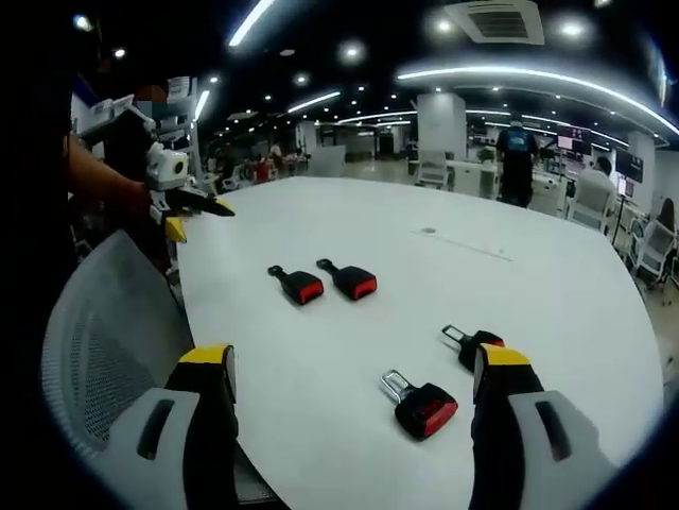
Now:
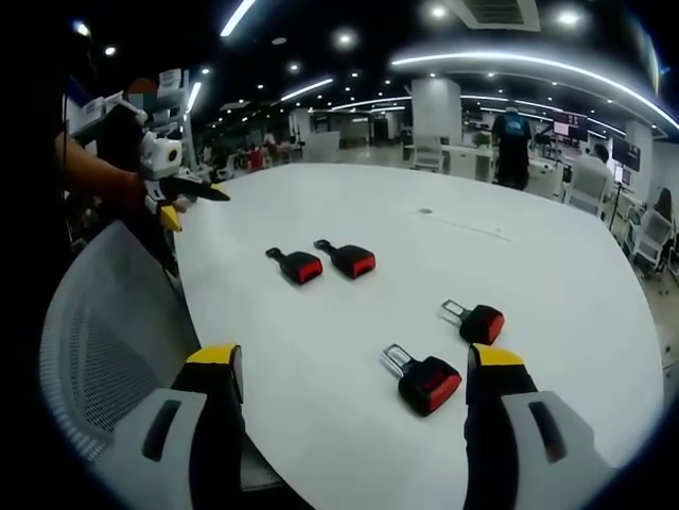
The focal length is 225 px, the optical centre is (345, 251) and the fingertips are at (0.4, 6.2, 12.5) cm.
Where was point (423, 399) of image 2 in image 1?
[418, 425]
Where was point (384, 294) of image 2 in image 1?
[384, 317]
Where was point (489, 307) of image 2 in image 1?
[489, 333]
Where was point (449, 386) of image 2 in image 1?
[445, 413]
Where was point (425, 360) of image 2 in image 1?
[423, 387]
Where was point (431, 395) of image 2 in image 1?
[427, 422]
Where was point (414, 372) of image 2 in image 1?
[411, 398]
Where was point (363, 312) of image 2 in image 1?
[363, 336]
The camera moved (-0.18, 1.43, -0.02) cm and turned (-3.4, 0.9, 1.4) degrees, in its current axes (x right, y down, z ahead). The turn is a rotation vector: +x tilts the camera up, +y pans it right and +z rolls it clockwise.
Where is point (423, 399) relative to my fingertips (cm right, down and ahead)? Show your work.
In image 1: (418, 425)
Lens distortion: too large to triangulate
Estimated depth ≈ 16.4 cm
Right of the camera ≈ 7.0 cm
Down from the camera ≈ 13.6 cm
From the fingertips = (right, down, depth) - fingertips = (7.0, 13.6, 16.4) - (0.4, 6.2, 12.5) = (6.6, 7.4, 3.9) cm
Between the fingers? no
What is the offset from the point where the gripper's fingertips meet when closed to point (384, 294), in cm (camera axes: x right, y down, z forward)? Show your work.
In image 1: (384, 317)
Lens distortion: small
With the camera's turn undone = (384, 317) rotated by (3.4, -0.9, -1.4) degrees = (381, 302)
Shift in y = 302 - 294 = 8 px, too small to triangulate
Estimated depth ≈ 34.3 cm
Right of the camera ≈ 6.0 cm
Down from the camera ≈ 6.8 cm
From the fingertips = (right, down, depth) - fingertips = (6.0, 6.8, 34.3) - (0.4, 6.2, 12.5) = (5.6, 0.6, 21.8) cm
Between the fingers? no
